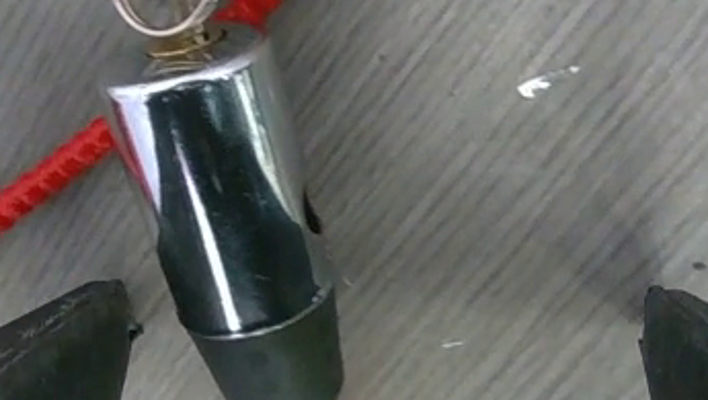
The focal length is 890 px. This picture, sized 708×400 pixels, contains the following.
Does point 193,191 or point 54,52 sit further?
point 54,52

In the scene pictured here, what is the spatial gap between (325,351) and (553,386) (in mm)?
47

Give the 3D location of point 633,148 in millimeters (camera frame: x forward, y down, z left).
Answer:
(142, -8, -46)

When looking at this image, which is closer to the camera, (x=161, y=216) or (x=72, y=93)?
(x=161, y=216)

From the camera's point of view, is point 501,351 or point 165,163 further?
point 501,351

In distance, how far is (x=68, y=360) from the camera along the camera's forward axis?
123 mm

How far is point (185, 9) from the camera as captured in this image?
121 millimetres

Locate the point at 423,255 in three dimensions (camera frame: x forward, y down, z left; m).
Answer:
(0.149, 0.009, -0.012)

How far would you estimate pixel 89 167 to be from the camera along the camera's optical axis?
146 millimetres

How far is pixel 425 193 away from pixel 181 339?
0.050 metres

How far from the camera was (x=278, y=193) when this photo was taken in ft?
0.397

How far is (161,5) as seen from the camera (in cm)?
13.0

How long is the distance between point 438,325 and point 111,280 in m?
0.055

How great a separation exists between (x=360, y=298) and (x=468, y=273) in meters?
0.019

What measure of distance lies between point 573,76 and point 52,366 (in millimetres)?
87

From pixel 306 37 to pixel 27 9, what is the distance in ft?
0.140

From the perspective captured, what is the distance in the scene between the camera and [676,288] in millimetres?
150

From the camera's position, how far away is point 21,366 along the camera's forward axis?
108 mm

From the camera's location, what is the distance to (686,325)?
0.405 ft

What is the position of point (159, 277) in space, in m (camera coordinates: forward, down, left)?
(0.152, 0.013, 0.033)

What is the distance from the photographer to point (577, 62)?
0.452 ft
